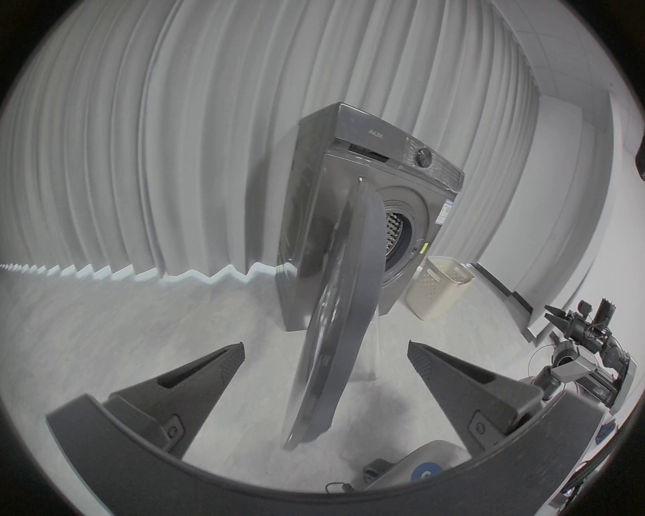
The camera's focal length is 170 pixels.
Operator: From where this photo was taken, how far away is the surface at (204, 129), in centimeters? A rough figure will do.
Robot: I'd estimate 48 centimeters.
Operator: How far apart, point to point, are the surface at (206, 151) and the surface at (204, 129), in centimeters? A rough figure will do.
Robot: About 9 centimeters.
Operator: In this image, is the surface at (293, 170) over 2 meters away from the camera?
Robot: no
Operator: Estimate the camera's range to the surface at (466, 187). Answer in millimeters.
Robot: Maybe 1126 millimeters.
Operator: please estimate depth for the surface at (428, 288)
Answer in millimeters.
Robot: Depth: 941 millimeters.
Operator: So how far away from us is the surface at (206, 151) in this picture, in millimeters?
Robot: That's 541 millimeters.
